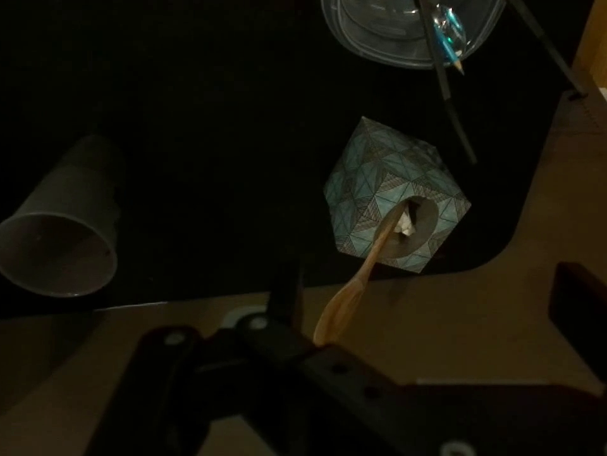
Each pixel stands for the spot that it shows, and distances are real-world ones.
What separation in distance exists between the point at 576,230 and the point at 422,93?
474mm

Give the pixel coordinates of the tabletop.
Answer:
(215,159)

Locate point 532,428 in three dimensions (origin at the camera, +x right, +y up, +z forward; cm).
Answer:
(4.1, -3.6, 8.1)

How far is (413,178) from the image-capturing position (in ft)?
1.563

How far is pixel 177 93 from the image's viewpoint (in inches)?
20.40

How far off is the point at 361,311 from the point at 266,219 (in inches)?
7.99

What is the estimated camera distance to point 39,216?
462mm

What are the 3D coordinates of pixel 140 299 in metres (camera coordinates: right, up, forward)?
(-0.238, -0.105, 0.702)

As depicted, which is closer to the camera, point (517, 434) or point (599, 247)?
point (517, 434)

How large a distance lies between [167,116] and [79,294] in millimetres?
212

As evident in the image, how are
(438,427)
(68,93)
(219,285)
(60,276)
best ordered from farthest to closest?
1. (219,285)
2. (68,93)
3. (60,276)
4. (438,427)

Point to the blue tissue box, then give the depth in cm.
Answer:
(382, 171), 46.9 cm

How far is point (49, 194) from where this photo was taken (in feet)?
1.378

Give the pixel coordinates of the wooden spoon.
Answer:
(356,286)

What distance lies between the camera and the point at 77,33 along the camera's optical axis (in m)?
0.470

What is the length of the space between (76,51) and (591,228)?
84.5cm

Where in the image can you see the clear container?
(382,44)

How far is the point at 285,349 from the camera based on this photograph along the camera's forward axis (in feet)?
0.340

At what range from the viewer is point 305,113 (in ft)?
1.798

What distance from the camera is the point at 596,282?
13.3 cm

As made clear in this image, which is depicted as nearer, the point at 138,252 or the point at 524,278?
the point at 138,252
